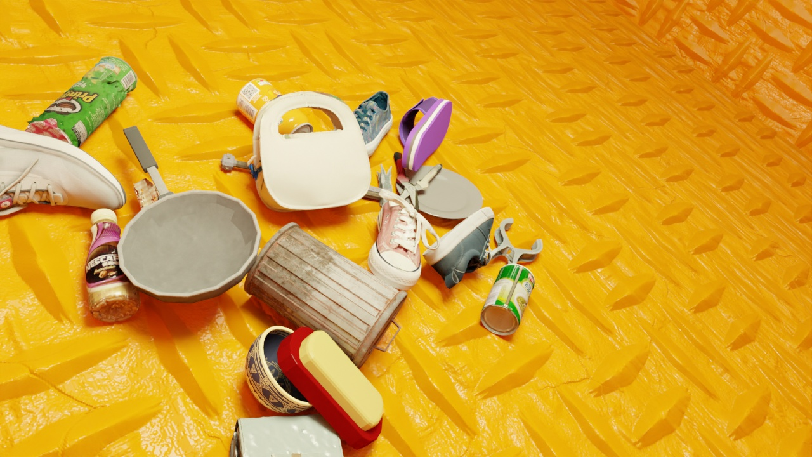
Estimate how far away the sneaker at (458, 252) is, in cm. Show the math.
Edge pixels: (428, 264), (494, 215)
Physical span across the line of sight ≈ 14.8 cm
Apparent span = √((494 - 428)² + (264 - 215)²) = 82 px
Focal length ≈ 580 px
Distance from the camera = focal length × physical span / apparent span = 580 × 14.8 / 82 = 104.7 cm
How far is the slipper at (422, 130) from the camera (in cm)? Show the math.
Edge pixels: (433, 96), (409, 170)
Physical span across the line of sight ≈ 16.2 cm
Apparent span = √((433 - 409)² + (170 - 96)²) = 78 px
Distance from the camera = focal length × physical span / apparent span = 580 × 16.2 / 78 = 120.5 cm
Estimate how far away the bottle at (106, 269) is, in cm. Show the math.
Edge pixels: (93, 212), (124, 320)
Physical span across the line of sight ≈ 15.0 cm
Apparent span = √((124 - 93)² + (320 - 212)²) = 112 px
Distance from the camera = focal length × physical span / apparent span = 580 × 15.0 / 112 = 77.7 cm
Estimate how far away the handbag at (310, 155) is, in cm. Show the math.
Edge pixels: (249, 161), (369, 161)
Physical span across the line of sight ≈ 20.3 cm
Apparent span = 369 - 249 = 120 px
Distance from the camera = focal length × physical span / apparent span = 580 × 20.3 / 120 = 98.1 cm
